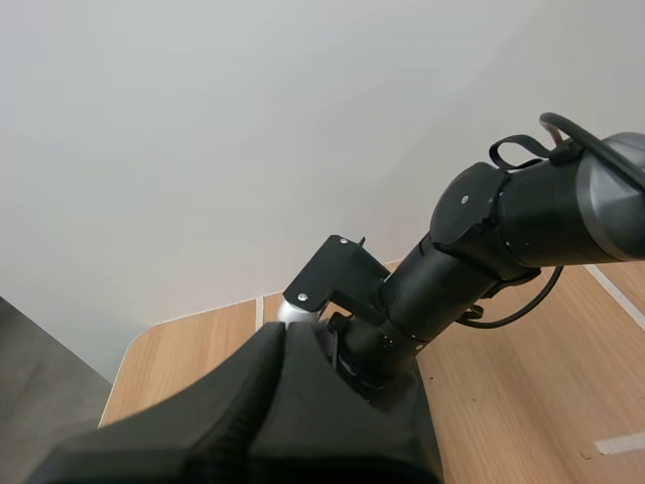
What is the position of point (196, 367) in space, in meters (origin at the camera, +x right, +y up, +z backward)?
(-0.184, -0.176, -0.537)

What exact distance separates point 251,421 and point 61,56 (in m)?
0.434

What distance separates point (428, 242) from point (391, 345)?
0.082 m

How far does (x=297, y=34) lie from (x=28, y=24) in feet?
0.787

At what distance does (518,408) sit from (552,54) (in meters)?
0.377

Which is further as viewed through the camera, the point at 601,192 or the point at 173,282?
the point at 173,282

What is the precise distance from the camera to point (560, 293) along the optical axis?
1.568 ft

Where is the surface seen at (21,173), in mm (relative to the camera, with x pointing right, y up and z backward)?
(-347, 74, -437)

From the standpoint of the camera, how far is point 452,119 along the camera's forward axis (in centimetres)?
45.9

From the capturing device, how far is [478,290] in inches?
9.81

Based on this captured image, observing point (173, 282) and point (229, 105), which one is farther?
point (173, 282)

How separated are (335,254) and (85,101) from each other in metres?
0.308

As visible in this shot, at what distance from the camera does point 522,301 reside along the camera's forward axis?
0.483 metres

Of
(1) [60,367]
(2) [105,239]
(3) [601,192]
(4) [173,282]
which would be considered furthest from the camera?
(1) [60,367]

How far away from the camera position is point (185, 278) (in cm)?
57.0

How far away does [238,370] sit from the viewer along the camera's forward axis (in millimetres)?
85

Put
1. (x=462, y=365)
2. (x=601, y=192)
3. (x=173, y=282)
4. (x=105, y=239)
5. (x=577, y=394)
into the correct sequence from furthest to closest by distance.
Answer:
(x=173, y=282) → (x=105, y=239) → (x=462, y=365) → (x=577, y=394) → (x=601, y=192)

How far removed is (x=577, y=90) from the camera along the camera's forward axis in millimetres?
453

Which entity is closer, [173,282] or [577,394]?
[577,394]

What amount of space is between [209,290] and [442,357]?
1.142 ft

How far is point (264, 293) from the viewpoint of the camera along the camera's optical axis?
609 millimetres

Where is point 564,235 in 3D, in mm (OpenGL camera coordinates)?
(112, 2, -185)

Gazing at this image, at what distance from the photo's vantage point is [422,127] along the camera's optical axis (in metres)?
0.461
